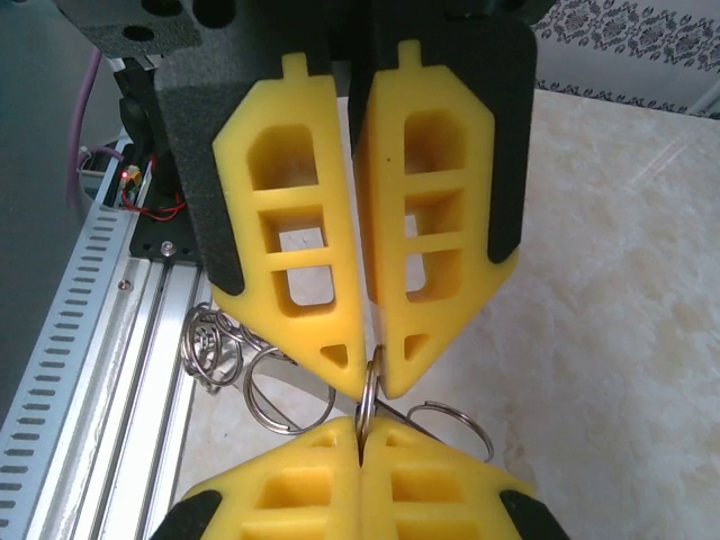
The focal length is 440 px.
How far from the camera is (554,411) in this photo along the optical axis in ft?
1.33

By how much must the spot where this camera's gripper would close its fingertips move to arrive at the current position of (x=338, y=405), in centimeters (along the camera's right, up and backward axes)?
(-1.9, -7.5, -28.0)

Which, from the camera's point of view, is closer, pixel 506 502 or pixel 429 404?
pixel 506 502

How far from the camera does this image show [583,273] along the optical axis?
489mm

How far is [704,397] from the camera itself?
441mm

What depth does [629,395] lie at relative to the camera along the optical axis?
42.7 cm

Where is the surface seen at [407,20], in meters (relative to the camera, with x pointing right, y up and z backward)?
(0.007, 0.038, -0.067)

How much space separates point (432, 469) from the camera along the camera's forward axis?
2.79 inches

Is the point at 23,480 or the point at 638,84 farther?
the point at 638,84

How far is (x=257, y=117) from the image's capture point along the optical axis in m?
0.07

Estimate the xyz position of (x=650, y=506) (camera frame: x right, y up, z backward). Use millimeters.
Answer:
(252, -201, -379)

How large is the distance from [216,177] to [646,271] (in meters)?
0.56

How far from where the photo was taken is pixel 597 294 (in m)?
0.48

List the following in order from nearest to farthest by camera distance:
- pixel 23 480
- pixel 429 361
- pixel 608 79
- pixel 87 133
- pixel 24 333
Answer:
pixel 429 361
pixel 23 480
pixel 24 333
pixel 87 133
pixel 608 79

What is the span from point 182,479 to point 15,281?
22.4cm

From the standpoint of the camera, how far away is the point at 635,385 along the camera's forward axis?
0.43 metres

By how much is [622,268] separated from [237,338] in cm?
42.9

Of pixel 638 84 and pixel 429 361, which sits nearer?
pixel 429 361

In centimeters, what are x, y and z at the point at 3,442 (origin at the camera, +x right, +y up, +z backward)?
(-25.8, -12.1, -31.7)

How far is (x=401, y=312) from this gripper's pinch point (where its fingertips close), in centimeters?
3.1

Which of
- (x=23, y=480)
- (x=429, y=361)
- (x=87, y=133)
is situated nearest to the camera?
(x=429, y=361)

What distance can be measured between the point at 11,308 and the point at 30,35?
0.35 metres

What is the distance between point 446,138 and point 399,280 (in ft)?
0.09

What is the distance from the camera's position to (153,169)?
1.372 feet

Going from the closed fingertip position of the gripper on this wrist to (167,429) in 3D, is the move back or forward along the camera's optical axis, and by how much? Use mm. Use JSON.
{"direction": "forward", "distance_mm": 247}

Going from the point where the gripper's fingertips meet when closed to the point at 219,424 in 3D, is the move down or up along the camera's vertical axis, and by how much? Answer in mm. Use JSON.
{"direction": "down", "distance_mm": 84}

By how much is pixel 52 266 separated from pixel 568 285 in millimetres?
506
